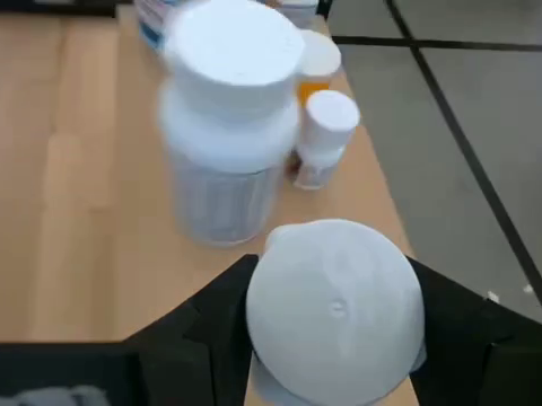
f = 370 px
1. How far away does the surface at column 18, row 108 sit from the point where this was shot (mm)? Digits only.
432
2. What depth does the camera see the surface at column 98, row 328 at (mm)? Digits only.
333
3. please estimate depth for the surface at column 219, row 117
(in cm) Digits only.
14.4
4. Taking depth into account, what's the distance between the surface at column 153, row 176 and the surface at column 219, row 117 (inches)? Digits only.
4.8
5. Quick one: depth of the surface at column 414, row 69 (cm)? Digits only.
191.2
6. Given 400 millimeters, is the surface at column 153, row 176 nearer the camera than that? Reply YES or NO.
YES
